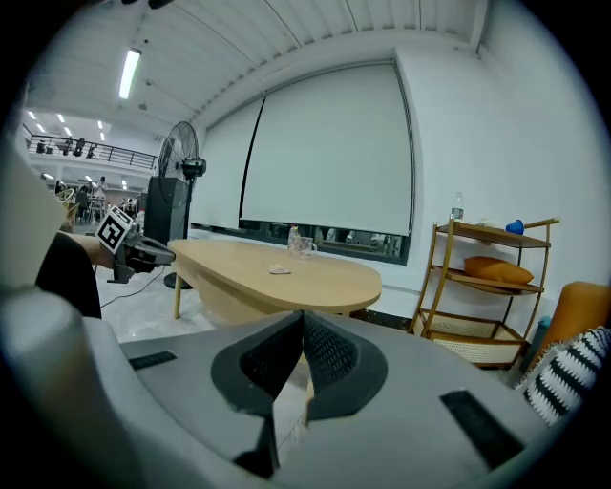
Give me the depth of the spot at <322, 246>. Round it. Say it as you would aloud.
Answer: one hundred thirty-seven centimetres
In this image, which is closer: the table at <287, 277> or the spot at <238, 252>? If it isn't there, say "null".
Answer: the table at <287, 277>
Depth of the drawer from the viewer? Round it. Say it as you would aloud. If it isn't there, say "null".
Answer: null
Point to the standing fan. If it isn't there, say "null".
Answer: <181, 163>
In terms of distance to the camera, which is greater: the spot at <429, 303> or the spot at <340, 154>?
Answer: the spot at <340, 154>
